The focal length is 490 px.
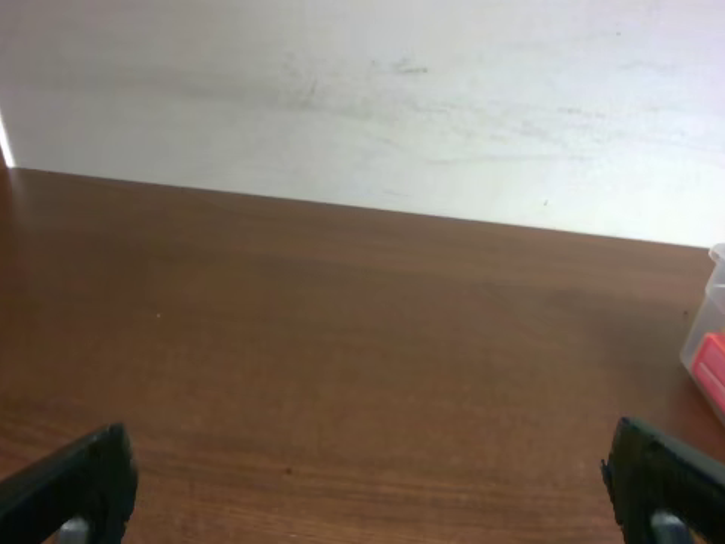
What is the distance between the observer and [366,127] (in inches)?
23.37

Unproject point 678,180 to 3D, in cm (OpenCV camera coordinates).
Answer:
(38.0, -11.0, 57.1)

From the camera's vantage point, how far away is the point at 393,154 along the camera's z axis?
60.6 centimetres

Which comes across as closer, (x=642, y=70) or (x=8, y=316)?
(x=8, y=316)

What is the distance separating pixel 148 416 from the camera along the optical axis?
0.321 m

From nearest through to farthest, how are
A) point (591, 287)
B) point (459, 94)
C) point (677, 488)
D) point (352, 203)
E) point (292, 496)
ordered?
1. point (677, 488)
2. point (292, 496)
3. point (591, 287)
4. point (459, 94)
5. point (352, 203)

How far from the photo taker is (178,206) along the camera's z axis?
1.997 feet

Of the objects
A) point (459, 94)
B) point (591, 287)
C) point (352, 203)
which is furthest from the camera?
point (352, 203)

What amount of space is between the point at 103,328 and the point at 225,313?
0.310 feet

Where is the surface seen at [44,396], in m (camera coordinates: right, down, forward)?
(-0.211, 0.083, 0.330)

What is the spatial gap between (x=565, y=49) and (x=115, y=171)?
1.911ft

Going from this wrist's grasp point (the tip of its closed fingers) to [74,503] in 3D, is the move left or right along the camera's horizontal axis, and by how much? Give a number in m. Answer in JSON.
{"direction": "left", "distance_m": 0.048}

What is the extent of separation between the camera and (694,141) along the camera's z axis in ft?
1.792

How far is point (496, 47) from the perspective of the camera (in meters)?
0.530

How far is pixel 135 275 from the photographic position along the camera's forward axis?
1.530 ft

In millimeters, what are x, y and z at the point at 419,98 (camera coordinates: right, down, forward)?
(66, -201, 569)

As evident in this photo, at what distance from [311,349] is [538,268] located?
11.13 inches

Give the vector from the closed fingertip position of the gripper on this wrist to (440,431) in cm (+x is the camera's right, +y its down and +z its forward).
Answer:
(5.0, 7.2, 22.9)

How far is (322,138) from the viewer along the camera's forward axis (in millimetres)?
608

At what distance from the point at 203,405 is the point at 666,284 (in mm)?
482

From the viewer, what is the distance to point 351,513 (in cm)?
27.0

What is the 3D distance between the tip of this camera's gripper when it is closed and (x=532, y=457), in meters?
0.254

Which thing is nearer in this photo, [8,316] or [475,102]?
[8,316]

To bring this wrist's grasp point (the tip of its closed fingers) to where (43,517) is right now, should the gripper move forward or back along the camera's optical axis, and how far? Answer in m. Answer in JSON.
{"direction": "back", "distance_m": 0.024}

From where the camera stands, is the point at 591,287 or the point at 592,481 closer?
the point at 592,481

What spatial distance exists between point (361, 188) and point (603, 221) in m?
0.310

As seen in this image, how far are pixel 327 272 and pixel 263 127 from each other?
0.760 ft
